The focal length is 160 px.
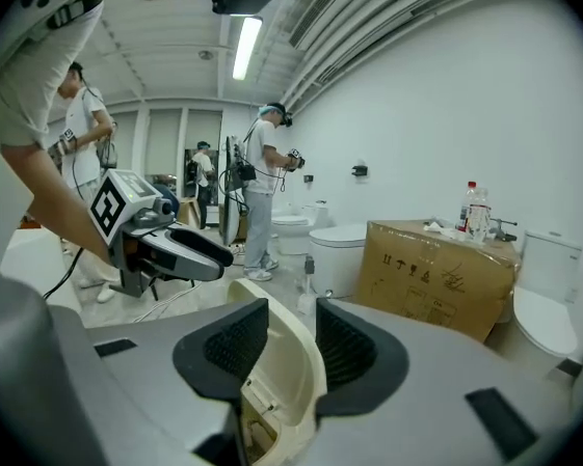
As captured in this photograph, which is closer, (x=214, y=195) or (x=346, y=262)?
(x=346, y=262)

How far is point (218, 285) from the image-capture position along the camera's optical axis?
1.234 metres

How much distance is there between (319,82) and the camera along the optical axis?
1885 millimetres

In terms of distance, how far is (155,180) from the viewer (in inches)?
105.60

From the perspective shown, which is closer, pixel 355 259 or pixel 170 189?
pixel 355 259

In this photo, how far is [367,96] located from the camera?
4.395 ft

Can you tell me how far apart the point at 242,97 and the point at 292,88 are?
134.6 centimetres

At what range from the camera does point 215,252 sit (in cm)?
22.0

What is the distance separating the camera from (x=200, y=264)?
15.9 cm

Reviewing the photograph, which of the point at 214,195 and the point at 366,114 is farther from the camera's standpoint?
the point at 214,195

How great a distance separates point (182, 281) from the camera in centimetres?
118.7

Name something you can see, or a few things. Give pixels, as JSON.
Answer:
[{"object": "lid", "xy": [290, 375]}]

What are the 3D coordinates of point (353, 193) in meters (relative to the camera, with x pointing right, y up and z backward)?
(0.747, 0.466, -1.786)

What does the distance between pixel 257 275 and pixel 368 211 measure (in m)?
1.314

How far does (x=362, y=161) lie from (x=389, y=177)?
16.39 inches

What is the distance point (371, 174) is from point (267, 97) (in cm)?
294.2

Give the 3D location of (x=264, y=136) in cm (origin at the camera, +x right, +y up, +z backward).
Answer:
(-19.9, 71.5, -104.3)

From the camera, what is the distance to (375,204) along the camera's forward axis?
1521mm
